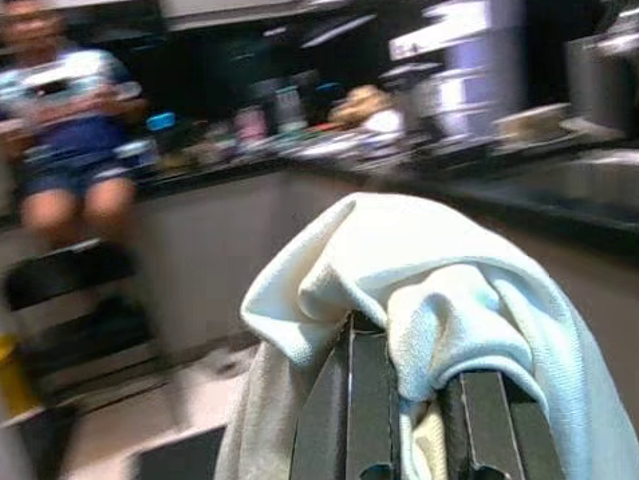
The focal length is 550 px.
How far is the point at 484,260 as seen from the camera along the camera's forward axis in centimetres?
8.9

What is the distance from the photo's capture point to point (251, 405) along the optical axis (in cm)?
11.1

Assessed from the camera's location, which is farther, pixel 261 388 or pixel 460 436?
pixel 261 388

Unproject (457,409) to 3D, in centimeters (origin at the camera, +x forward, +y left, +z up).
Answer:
(7.2, -1.8, -2.2)

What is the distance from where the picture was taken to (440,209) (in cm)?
10.9

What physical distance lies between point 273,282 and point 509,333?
0.155 ft

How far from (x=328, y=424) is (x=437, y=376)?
0.017 m

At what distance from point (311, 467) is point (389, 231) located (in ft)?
0.146

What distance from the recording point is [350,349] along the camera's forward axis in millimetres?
84

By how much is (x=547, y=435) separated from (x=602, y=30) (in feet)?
4.525

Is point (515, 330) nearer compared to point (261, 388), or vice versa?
point (515, 330)

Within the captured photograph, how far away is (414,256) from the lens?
0.090m

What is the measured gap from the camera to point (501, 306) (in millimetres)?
87

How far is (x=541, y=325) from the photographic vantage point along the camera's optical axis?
86mm

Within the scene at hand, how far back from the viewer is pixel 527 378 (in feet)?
0.247

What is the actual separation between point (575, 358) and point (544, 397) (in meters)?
0.012

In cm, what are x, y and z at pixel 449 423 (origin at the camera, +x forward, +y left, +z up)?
(7.2, -1.7, -2.4)

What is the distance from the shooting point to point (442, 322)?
0.082 meters

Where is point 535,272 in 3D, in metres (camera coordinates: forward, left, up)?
(0.089, -0.035, -0.005)

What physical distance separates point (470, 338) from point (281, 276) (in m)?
0.042
